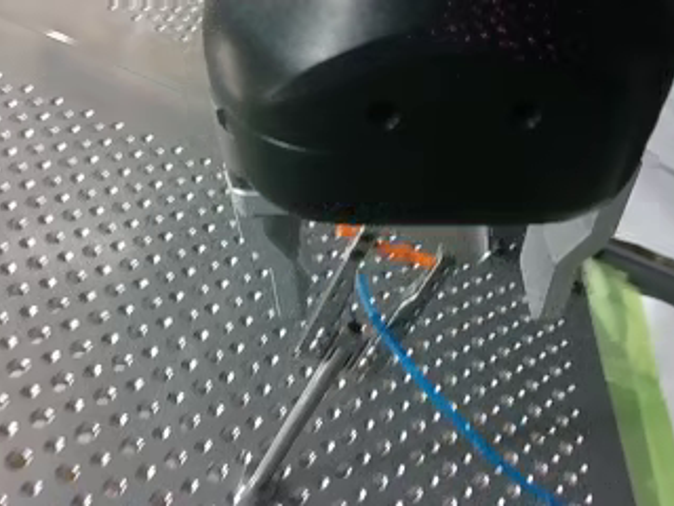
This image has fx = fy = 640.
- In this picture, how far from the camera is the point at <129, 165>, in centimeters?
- 41.6 cm
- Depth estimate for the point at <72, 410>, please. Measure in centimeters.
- 29.8 cm
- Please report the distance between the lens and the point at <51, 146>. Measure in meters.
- 0.402 m
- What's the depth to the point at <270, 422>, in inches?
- 12.8 in
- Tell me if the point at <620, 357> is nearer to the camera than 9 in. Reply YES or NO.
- NO
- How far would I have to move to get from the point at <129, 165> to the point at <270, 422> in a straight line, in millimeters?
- 194 mm
